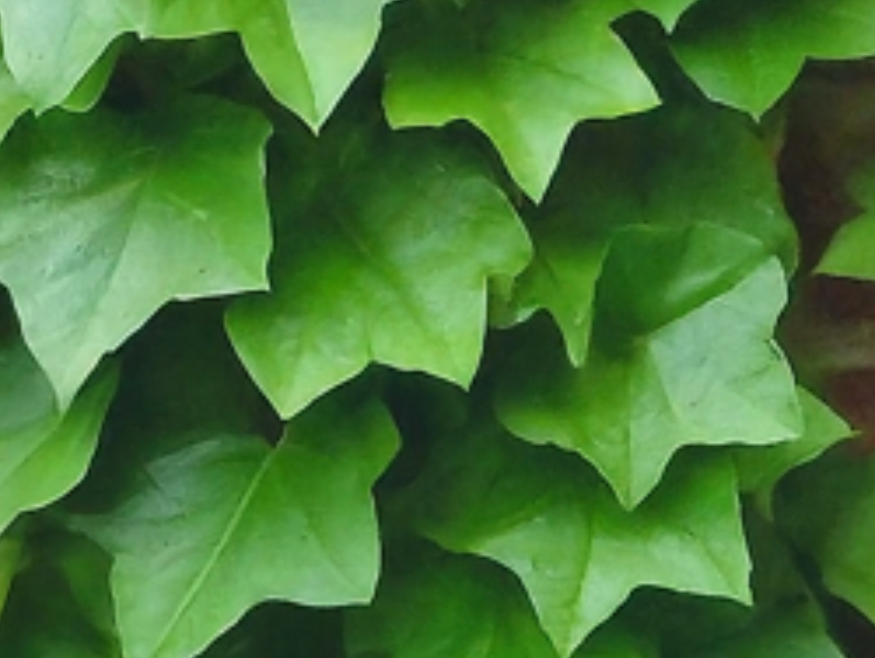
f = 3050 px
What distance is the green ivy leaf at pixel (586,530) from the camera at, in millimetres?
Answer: 966 mm, roughly.
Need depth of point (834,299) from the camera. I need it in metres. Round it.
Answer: 1.06 m from the camera.
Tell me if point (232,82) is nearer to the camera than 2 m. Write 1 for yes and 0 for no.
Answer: 1
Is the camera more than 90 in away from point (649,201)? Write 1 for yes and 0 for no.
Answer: 0
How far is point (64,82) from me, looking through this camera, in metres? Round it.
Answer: It's 0.95 m away.
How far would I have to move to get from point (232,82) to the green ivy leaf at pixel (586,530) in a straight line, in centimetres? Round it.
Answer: I'd say 18 cm.
